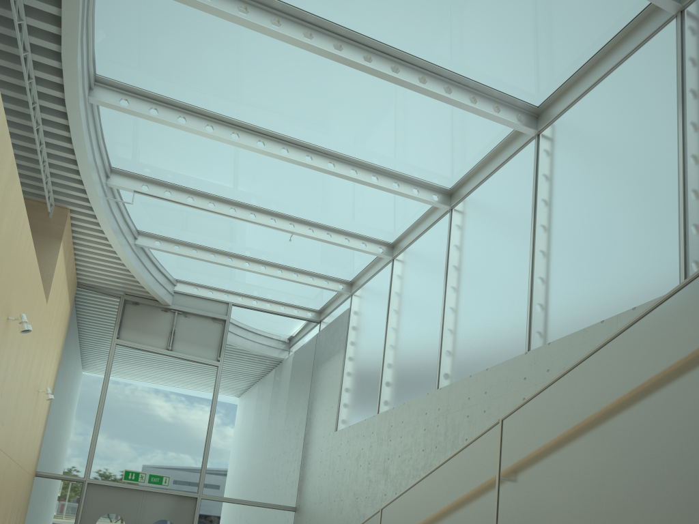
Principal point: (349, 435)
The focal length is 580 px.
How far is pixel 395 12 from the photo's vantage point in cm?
515

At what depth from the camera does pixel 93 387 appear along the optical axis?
1051cm

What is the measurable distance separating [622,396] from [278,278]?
28.4 feet

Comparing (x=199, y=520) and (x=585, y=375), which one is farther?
(x=199, y=520)

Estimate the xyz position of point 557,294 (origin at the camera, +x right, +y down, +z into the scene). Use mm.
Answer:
(1982, -1346, 5530)

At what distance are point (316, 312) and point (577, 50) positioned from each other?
7661 millimetres

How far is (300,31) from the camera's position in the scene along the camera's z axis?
527 centimetres

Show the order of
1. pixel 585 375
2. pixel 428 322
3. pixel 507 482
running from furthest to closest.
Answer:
pixel 428 322 > pixel 507 482 > pixel 585 375

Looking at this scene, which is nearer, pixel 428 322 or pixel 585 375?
pixel 585 375

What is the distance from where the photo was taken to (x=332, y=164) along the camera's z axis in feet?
24.3

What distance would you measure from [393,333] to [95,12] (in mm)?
5200

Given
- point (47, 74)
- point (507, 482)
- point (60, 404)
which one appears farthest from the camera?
point (60, 404)

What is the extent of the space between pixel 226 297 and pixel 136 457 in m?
3.83

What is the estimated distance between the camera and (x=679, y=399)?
2.32 metres

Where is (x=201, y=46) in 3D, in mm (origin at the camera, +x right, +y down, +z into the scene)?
(-1439, -3794, 5646)

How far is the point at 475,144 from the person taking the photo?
270 inches

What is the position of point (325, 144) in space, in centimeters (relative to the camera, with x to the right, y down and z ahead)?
(-29, -352, 701)

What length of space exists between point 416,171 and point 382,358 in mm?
2741

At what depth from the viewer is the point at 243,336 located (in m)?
11.8

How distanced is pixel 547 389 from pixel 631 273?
236cm

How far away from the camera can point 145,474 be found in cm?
1059

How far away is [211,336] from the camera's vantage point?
37.9 ft

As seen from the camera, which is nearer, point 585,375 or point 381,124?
point 585,375
